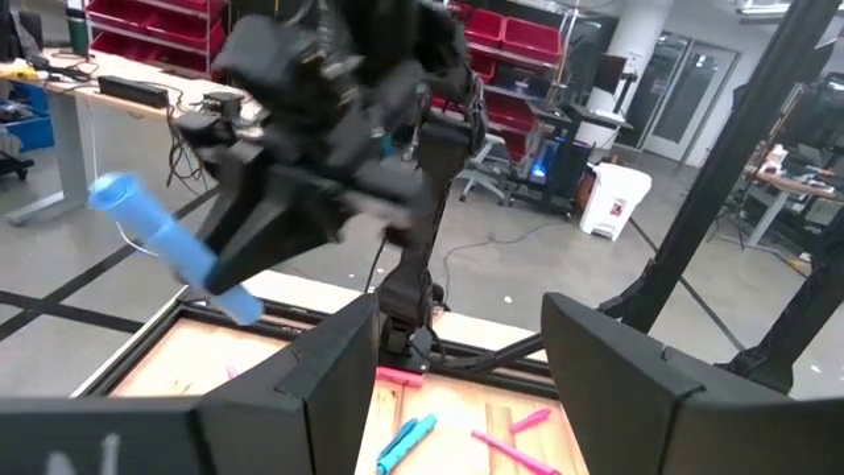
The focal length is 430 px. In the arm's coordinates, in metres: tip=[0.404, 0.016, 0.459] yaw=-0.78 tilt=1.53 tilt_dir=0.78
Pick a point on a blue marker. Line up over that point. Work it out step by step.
Blue marker: pixel (121, 197)
Where the gripper would land: below the image
Offset right in the image ≈ -0.133 m
Offset up in the image ≈ 0.073 m
Image right, in the arm's axes = (cos(yaw), sin(yaw)) = (cos(-0.78), sin(-0.78)) = (0.711, -0.703)
Image up, in the arm's axes = (-sin(yaw), cos(yaw)) = (0.703, 0.711)
Move = offset right × image right + offset up × image up = -0.133 × (0.711, -0.703) + 0.073 × (0.703, 0.711) = (-0.043, 0.145) m
Target = tip + move = (0.404, 0.016) + (-0.043, 0.145) = (0.361, 0.161) m
Length of the move = √((-0.043)² + 0.145²) = 0.151 m
Lined up already (within 0.02 m)? 0.151 ≥ 0.02, so no
